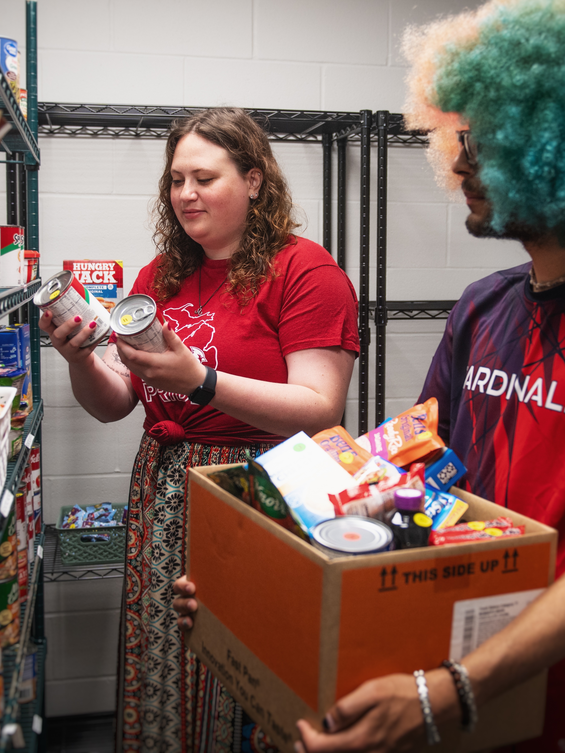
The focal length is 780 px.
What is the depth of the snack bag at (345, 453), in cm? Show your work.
Edge pixels: (323, 430), (361, 467)
Actual size ~ 8.6 cm
Size in pixels = sqrt((361 - 323)**2 + (467 - 430)**2) = 53 px
Distance = focal length * actual size / size in pixels = 780 * 8.6 / 53 = 126.6 cm
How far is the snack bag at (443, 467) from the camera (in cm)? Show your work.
Edge pixels: (426, 487), (459, 458)
Actual size ~ 6.6 cm
Size in pixels = sqrt((459 - 426)**2 + (487 - 458)**2) = 44 px
Distance = focal length * actual size / size in pixels = 780 * 6.6 / 44 = 117.0 cm
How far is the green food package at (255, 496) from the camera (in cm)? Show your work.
Edge pixels: (212, 473), (309, 538)
Actual size ~ 15.5 cm
Size in pixels = sqrt((309 - 212)**2 + (538 - 473)**2) = 117 px
Distance = focal length * actual size / size in pixels = 780 * 15.5 / 117 = 103.3 cm
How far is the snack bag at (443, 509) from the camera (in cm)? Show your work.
Edge pixels: (424, 506), (468, 506)
Actual size ~ 6.1 cm
Size in pixels = 468 - 424 = 44 px
Distance = focal length * actual size / size in pixels = 780 * 6.1 / 44 = 108.1 cm
